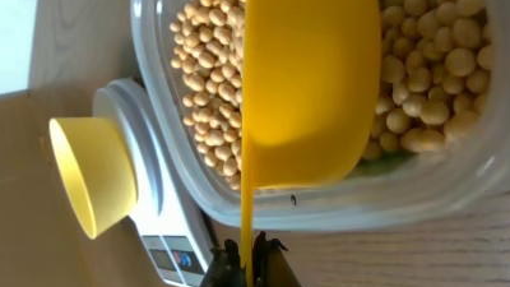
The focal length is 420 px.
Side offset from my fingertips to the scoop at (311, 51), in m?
Right: 0.017 meters.

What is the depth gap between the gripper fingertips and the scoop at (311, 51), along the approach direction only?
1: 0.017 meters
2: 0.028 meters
1

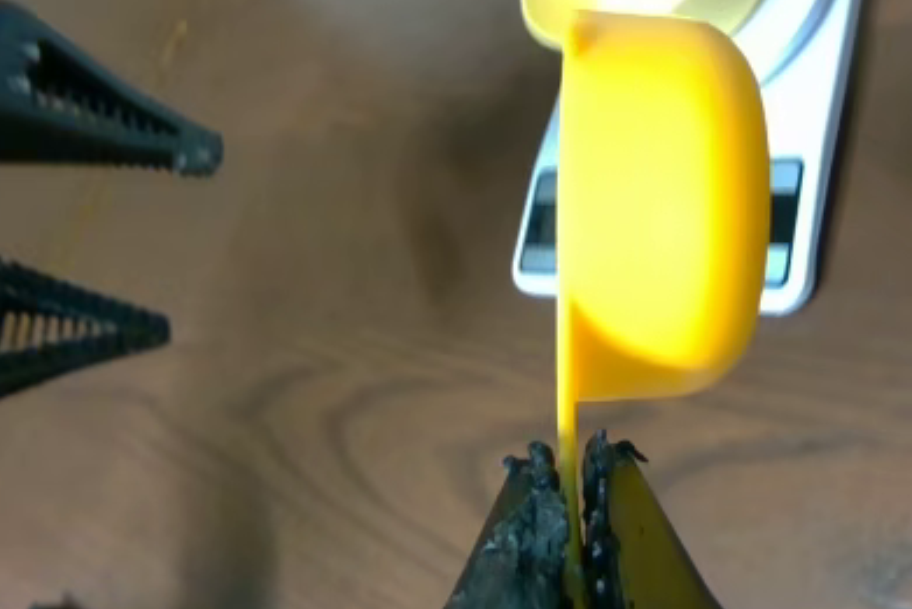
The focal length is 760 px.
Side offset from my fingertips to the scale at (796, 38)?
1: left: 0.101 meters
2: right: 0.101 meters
2

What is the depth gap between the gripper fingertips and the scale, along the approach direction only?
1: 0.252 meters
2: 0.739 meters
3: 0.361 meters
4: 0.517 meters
1

